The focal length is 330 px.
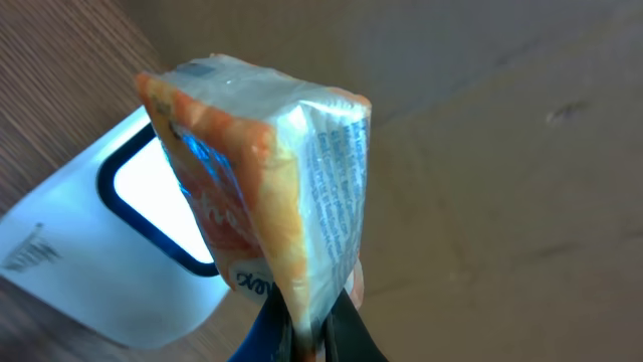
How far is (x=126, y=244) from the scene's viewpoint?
0.427 feet

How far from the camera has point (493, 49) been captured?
0.611ft

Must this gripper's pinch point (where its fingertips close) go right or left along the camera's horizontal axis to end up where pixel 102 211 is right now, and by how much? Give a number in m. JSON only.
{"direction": "left", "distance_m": 0.084}

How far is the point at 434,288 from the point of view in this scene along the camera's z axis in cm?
28.3

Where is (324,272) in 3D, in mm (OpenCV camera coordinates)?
(1, 21, 74)

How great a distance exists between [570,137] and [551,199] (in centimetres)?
4.4

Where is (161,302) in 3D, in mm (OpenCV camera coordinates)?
(-68, 53, 140)

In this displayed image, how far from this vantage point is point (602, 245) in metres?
0.218

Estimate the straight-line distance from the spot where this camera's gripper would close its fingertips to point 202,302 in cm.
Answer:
7.3

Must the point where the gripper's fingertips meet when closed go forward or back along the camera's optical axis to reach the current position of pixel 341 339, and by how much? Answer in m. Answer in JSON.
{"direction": "back", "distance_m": 0.033}

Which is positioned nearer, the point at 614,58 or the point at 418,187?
the point at 614,58

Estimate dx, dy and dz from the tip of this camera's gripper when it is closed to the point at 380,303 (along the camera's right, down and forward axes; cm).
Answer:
(6.0, 8.4, 21.9)

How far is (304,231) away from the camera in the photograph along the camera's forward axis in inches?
2.65

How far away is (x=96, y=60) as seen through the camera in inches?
8.39

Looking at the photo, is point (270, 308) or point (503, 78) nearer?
point (270, 308)

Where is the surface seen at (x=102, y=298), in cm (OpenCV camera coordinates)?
(-9.7, 5.3, 14.6)

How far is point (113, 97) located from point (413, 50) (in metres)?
0.196

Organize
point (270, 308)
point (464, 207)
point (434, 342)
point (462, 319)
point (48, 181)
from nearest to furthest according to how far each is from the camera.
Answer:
point (270, 308) < point (48, 181) < point (464, 207) < point (462, 319) < point (434, 342)

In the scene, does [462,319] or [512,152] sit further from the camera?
[462,319]

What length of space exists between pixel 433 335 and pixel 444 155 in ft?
0.613

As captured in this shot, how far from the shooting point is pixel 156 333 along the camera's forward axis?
156 mm

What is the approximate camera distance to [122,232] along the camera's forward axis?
0.129m

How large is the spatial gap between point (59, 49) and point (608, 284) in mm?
396

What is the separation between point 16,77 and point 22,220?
4.04 inches

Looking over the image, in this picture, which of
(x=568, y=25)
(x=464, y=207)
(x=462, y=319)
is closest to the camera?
(x=568, y=25)

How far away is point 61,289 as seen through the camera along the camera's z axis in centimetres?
14.7

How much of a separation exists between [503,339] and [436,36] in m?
0.260
